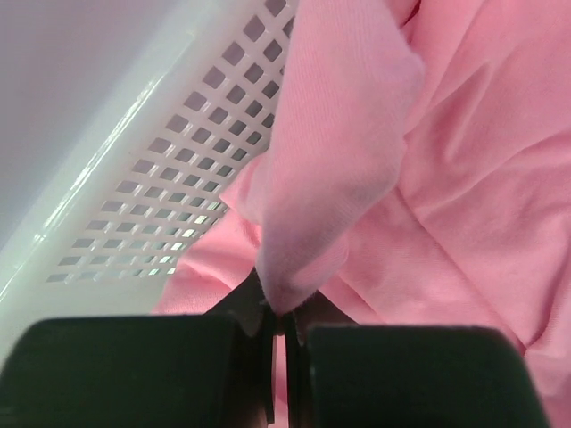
distance from camera to the spot at pixel (x=174, y=323)? Report lengths in meters. A rough figure will do. 0.03 meters
distance from camera to the spot at pixel (x=557, y=359)? Report lengths in meters. A rough figure will do. 0.15 meters
distance from camera to the spot at pixel (x=451, y=68)? Report lengths in meters. A rough figure will do. 0.13 meters
distance from camera to the spot at pixel (x=297, y=37)? Report lengths in meters. A rough figure will do. 0.09 meters
distance from camera to the spot at pixel (x=93, y=127)? Report lengths in meters. A rough figure will do. 0.11 meters
